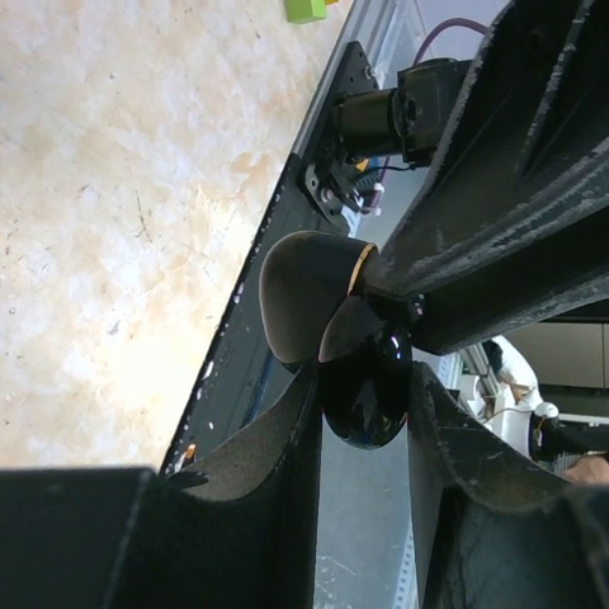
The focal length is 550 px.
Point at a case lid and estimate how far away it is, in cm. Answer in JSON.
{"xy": [307, 289], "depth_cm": 14.0}
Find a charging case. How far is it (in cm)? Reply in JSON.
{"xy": [369, 382], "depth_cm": 12.9}
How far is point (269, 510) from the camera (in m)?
0.064
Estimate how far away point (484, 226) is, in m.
0.112
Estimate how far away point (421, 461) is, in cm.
10.5
